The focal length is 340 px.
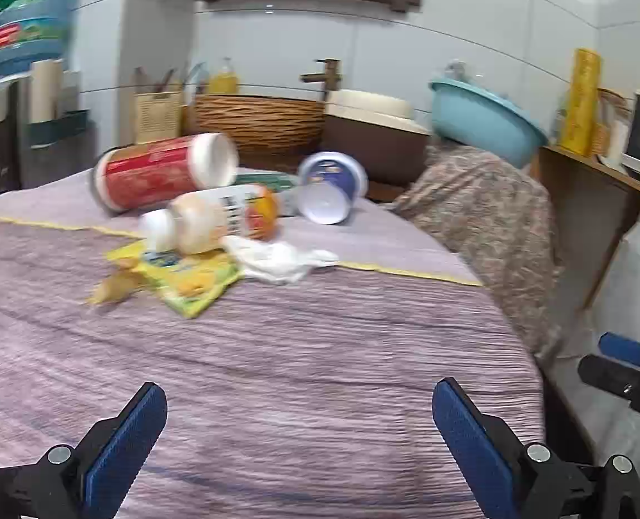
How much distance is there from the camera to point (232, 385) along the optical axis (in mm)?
198

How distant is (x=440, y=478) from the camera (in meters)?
0.157

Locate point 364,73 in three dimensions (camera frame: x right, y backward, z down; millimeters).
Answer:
(154, -1018, -623)

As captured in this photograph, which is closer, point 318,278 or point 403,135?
point 318,278

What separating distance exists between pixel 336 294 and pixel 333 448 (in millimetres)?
156

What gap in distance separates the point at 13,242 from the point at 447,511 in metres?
0.502

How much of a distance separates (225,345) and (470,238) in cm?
65.0

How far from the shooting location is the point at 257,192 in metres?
0.350

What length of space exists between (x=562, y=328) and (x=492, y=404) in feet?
3.237

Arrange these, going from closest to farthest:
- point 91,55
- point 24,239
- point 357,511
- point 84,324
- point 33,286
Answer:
point 357,511, point 84,324, point 33,286, point 24,239, point 91,55

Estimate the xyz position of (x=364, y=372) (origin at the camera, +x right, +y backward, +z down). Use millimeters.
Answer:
(31, -228, 78)

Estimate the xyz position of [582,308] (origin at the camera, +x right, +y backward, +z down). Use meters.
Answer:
(0.829, -0.834, 0.132)

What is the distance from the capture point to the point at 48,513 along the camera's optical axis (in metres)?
0.036

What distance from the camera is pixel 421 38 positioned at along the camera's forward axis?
0.930m

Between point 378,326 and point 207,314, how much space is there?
0.455 feet

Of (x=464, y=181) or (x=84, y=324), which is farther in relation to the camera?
(x=464, y=181)

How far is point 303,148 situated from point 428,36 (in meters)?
0.625

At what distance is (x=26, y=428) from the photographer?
12.7 centimetres

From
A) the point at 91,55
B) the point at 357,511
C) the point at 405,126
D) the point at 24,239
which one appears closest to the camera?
the point at 357,511

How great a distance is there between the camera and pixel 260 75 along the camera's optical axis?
1060 mm

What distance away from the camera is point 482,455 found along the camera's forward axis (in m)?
0.072

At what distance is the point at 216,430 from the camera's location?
0.168 m

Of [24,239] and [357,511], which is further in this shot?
[24,239]
